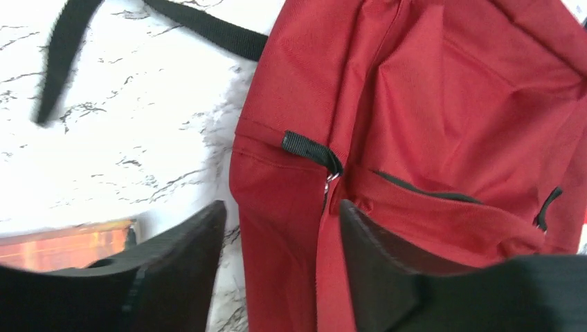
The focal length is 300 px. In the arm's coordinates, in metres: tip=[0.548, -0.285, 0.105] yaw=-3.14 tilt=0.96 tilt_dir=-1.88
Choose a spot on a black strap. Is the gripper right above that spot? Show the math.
Black strap: pixel (243, 41)
Where the gripper would land: (255, 200)
Gap right in the image ≈ -0.003 m
Gap up in the image ≈ 0.112 m
Image right, in the arm's axes = (cos(yaw), sin(yaw)) = (cos(-3.14), sin(-3.14)) = (-1.000, -0.002)
Image up, in the arm's axes = (-sin(yaw), cos(yaw)) = (0.002, -1.000)
Move = gap right × image right + gap up × image up = -0.003 × (-1.000, -0.002) + 0.112 × (0.002, -1.000) = (0.003, -0.112) m
New position = tip + move = (0.548, -0.285) + (0.003, -0.112) = (0.551, -0.397) m
Distance to move = √(0.003² + (-0.112)²) = 0.112 m
Lined up (within 0.02 m)? 0.112 ≥ 0.02, so no
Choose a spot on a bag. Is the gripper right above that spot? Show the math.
Bag: pixel (414, 111)
Where the gripper would land: (255, 200)
Gap right in the image ≈ 0.124 m
Gap up in the image ≈ 0.066 m
Image right, in the arm's axes = (cos(yaw), sin(yaw)) = (cos(-3.14), sin(-3.14)) = (-1.000, -0.002)
Image up, in the arm's axes = (-sin(yaw), cos(yaw)) = (0.002, -1.000)
Move = gap right × image right + gap up × image up = 0.124 × (-1.000, -0.002) + 0.066 × (0.002, -1.000) = (-0.124, -0.066) m
New position = tip + move = (0.548, -0.285) + (-0.124, -0.066) = (0.424, -0.351) m
Distance to move = √((-0.124)² + (-0.066)²) = 0.140 m
Lined up (within 0.02 m)? 0.140 ≥ 0.02, so no
